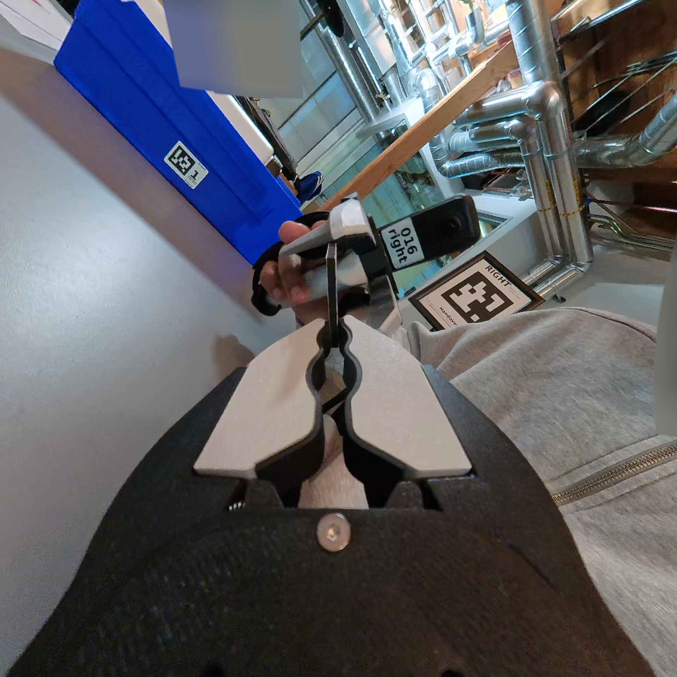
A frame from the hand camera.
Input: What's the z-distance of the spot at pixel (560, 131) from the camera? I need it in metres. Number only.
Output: 2.05
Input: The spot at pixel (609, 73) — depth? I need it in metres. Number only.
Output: 2.43
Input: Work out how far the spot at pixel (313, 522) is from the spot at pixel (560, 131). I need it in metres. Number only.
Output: 2.98
